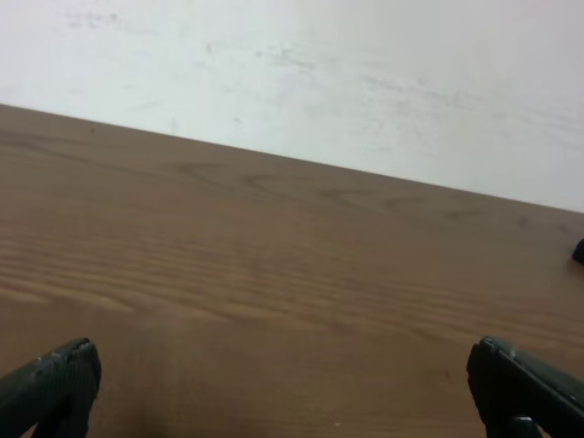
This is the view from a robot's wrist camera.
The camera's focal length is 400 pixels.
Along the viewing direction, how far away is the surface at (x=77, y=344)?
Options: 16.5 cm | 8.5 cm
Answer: 8.5 cm
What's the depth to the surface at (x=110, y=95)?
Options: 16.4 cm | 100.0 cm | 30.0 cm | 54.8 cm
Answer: 54.8 cm
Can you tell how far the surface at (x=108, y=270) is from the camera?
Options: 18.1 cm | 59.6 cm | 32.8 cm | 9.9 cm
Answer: 32.8 cm
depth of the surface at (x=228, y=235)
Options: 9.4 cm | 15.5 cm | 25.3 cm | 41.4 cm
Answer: 41.4 cm
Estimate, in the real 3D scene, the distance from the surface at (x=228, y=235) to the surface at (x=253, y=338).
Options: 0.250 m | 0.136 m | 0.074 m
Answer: 0.136 m
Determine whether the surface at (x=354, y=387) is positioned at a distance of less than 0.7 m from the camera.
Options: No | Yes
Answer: Yes
